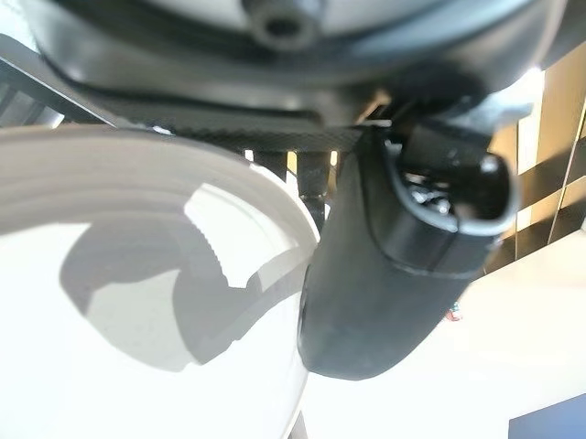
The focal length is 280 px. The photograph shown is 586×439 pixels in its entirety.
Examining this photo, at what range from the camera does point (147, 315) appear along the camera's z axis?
0.137 m

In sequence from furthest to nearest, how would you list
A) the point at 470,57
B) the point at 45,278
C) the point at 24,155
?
1. the point at 45,278
2. the point at 24,155
3. the point at 470,57

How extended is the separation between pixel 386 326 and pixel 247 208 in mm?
71

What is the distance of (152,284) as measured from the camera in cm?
13.0

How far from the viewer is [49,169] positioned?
0.078 meters

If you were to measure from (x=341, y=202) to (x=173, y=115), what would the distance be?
0.042 meters

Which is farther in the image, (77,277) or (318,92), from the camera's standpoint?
(77,277)

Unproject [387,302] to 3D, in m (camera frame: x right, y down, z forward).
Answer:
(0.018, 0.015, 0.062)

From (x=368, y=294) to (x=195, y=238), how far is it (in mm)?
88

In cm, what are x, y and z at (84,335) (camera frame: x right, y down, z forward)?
(-9.9, 4.6, 12.6)

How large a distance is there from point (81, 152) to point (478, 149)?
3.77 inches

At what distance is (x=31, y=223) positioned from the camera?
89mm

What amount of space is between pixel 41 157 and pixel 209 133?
0.048 meters

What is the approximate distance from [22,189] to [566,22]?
5.29 inches

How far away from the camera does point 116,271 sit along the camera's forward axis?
0.378 ft

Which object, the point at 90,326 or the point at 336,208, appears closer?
the point at 336,208

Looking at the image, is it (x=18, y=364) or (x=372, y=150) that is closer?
(x=372, y=150)

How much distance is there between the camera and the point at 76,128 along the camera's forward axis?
69 millimetres

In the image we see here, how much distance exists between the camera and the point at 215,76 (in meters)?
0.049

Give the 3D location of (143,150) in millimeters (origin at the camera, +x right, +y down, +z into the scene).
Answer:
(-44, -22, 77)

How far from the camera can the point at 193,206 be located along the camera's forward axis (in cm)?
10.8

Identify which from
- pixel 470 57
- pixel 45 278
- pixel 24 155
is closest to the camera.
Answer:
pixel 470 57

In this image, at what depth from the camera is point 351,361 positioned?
3.30 inches
